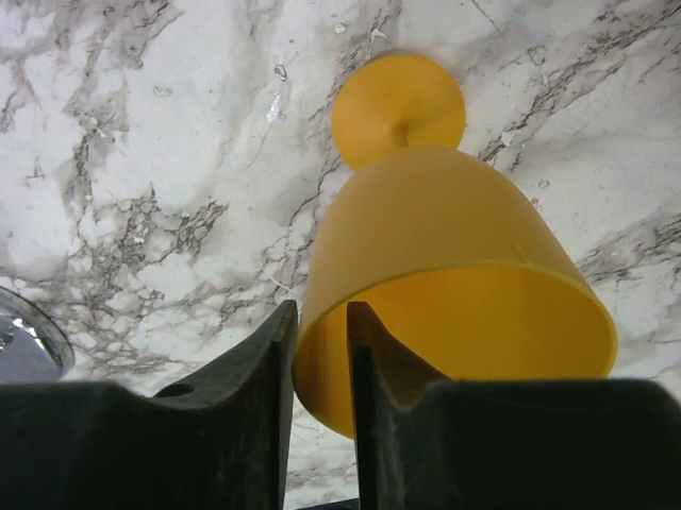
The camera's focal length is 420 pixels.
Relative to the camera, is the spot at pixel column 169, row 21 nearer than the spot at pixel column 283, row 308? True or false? false
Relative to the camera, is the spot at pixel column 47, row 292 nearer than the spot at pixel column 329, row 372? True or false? false
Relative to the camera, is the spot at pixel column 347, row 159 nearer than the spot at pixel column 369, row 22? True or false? false
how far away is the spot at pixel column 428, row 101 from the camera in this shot 22.3 centimeters
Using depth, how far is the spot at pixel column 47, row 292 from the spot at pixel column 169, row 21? 29.8 centimeters
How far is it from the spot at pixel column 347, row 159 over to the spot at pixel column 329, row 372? 14.4 centimeters
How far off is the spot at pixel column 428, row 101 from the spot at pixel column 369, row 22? 5.0 centimeters
